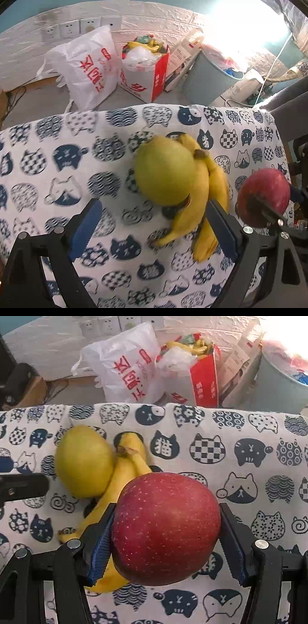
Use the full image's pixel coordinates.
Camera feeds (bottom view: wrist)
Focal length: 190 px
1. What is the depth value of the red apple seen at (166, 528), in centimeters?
8.3cm
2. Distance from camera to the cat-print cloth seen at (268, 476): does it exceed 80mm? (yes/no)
Yes
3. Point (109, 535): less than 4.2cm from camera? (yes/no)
No
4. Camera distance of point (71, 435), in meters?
0.186m
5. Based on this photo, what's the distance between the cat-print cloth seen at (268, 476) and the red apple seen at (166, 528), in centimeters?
17.4cm
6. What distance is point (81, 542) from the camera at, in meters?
0.080m
